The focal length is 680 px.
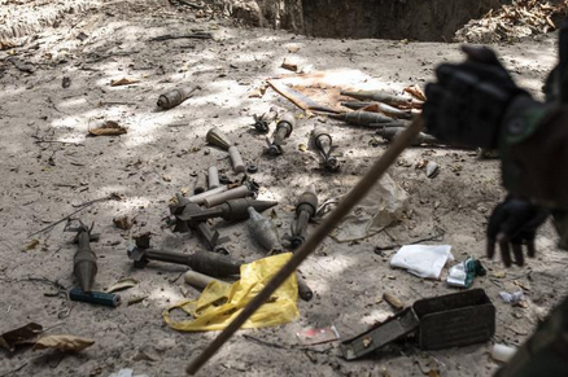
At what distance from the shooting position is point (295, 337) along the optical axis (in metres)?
3.16

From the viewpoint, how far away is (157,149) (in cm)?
501

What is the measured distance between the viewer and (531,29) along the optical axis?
26.2ft

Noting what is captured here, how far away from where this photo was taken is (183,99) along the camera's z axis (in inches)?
225

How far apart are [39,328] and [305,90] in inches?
127

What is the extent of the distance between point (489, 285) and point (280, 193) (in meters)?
1.53

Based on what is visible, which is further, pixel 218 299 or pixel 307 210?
pixel 307 210

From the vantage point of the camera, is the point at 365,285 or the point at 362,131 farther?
the point at 362,131

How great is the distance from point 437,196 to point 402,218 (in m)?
0.35

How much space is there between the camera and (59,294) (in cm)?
356

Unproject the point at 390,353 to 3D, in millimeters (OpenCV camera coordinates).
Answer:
(469, 719, 3001)

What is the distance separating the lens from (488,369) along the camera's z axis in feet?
9.51

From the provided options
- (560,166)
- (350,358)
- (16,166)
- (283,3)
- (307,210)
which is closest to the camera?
(560,166)

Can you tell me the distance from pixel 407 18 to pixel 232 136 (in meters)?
6.05

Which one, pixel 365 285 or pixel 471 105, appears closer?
pixel 471 105

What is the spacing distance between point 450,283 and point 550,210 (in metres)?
1.87

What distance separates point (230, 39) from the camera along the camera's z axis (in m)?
6.99

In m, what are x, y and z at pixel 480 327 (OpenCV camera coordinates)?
(0.87, 0.61, 2.99)

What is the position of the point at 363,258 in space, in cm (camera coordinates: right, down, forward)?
(44, 38, 374)

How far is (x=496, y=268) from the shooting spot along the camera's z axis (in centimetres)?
356

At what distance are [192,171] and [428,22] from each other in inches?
257

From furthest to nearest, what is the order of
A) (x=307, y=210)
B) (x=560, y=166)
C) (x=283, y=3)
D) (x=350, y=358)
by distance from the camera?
(x=283, y=3)
(x=307, y=210)
(x=350, y=358)
(x=560, y=166)

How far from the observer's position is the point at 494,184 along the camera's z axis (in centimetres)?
431
